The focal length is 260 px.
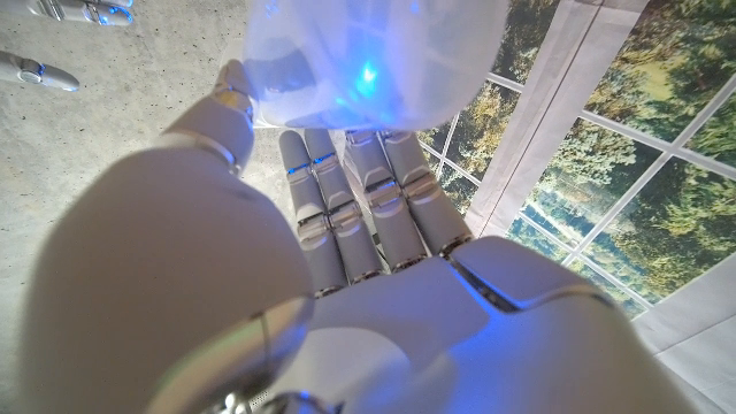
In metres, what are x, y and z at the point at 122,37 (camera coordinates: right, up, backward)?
(-0.521, 0.351, -0.561)

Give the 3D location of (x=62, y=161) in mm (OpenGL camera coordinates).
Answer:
(-721, 114, -621)

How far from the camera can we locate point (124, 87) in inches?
24.03

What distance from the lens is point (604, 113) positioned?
381 millimetres

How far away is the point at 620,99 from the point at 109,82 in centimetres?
97.6

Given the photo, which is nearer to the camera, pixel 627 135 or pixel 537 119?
pixel 627 135

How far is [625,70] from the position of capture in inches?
13.80

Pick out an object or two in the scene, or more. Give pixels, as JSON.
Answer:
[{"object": "translucent barrel", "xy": [368, 62]}]

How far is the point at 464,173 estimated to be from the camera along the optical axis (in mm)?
618

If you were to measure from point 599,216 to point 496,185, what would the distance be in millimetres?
178

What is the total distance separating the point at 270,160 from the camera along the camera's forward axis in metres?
0.95

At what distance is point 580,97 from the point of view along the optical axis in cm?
39.8

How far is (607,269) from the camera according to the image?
0.43 m

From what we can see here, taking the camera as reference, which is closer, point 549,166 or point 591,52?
point 591,52

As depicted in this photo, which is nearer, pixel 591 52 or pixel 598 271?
pixel 591 52

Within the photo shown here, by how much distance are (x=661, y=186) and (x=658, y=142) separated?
0.06m

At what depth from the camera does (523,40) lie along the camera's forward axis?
0.43 m

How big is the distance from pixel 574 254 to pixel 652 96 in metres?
0.25
